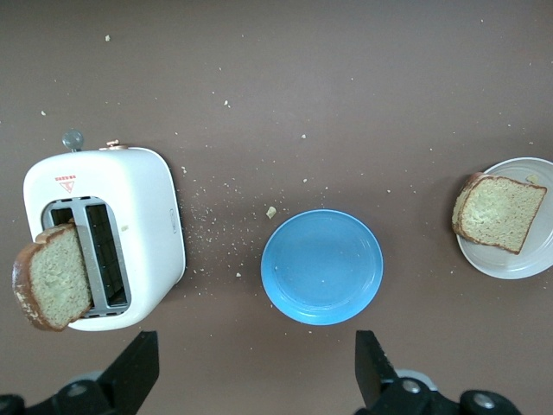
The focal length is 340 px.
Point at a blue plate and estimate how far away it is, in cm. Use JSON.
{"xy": [321, 259], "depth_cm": 55.8}
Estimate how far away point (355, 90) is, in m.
0.513
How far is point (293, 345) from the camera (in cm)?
59.6
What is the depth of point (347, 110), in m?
0.519
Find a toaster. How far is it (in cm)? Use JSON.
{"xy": [114, 189], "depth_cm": 38.0}
